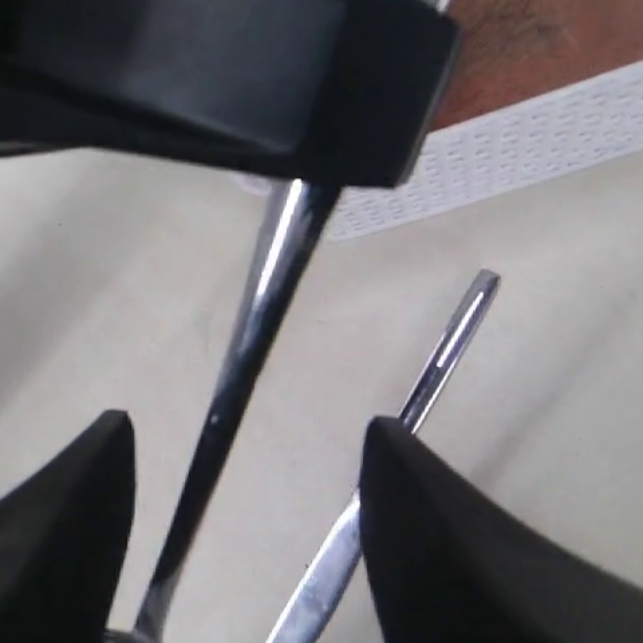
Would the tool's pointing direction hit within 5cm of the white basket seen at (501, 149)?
no
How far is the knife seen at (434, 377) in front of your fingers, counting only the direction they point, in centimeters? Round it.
16cm
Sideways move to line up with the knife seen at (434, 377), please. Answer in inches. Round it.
right 4in
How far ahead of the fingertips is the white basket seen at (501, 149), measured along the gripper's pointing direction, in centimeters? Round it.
16cm
